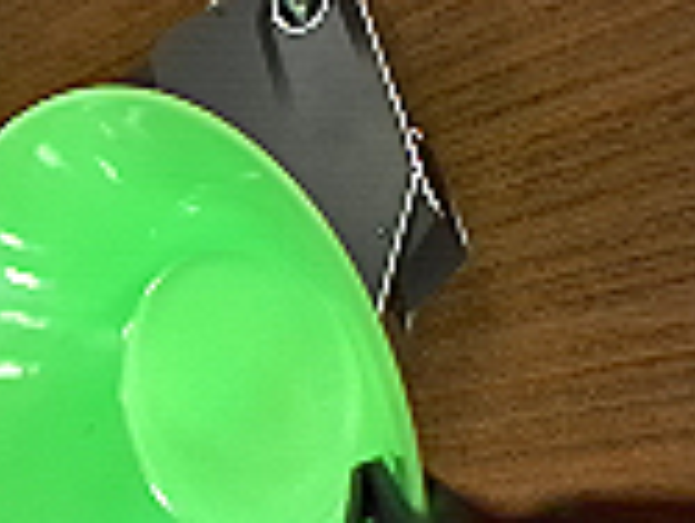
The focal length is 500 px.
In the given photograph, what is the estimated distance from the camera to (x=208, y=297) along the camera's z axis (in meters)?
0.174

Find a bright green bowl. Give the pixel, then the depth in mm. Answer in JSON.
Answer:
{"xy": [152, 319], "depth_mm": 181}

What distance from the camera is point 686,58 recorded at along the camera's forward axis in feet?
2.137

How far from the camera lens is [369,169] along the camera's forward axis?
46.2cm

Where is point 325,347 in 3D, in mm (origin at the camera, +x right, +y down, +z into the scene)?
(-7, 27, 158)

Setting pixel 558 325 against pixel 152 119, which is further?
pixel 558 325

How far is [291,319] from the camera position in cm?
16.3

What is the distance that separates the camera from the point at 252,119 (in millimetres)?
491

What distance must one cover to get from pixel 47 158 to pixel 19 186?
0.047 ft

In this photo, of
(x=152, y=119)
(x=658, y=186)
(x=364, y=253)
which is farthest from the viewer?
(x=658, y=186)

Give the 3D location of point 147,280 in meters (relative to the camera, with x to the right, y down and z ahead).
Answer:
(-0.074, 0.007, 0.181)

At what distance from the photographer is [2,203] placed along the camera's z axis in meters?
0.163

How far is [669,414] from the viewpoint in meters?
0.710

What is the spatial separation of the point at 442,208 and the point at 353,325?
0.360 meters

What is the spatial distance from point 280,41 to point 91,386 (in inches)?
15.79

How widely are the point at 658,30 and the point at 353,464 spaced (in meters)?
0.719

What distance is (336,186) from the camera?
466mm

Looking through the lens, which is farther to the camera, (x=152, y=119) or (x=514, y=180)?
(x=514, y=180)
